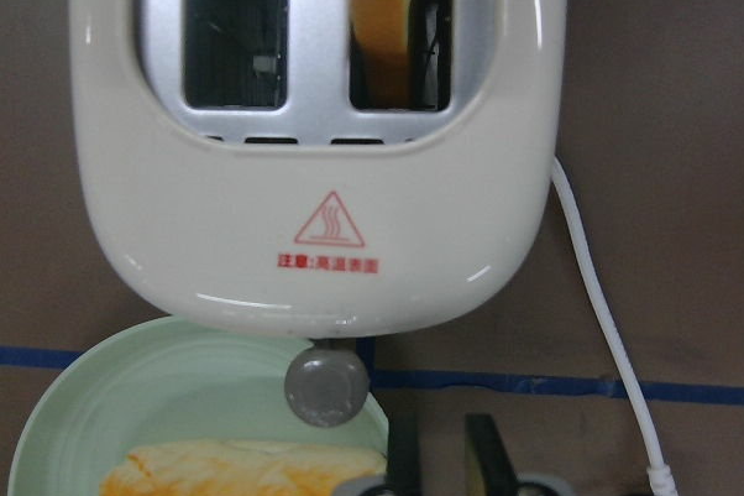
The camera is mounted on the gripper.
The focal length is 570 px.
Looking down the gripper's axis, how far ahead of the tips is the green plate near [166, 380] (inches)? Something like 5.2 inches.
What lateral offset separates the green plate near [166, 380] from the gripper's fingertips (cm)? That's 13.2 centimeters to the left.
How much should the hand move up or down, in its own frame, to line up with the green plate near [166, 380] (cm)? The gripper should go 2.4 centimeters down.
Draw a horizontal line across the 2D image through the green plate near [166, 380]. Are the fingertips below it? Yes.
